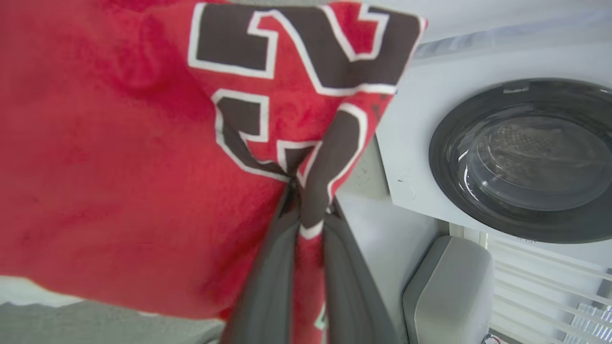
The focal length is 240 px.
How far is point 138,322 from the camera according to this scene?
0.161m

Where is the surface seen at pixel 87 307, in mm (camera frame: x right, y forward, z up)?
(-135, 139, -86)

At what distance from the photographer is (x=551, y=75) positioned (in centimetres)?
39.9

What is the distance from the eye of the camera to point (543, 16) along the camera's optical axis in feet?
1.290

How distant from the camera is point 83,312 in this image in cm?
13.7

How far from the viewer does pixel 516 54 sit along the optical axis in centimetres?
41.5

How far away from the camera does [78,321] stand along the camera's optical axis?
137 mm

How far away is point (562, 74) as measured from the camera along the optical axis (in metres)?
0.391

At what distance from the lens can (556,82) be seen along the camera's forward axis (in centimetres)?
39.4

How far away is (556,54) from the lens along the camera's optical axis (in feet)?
1.240
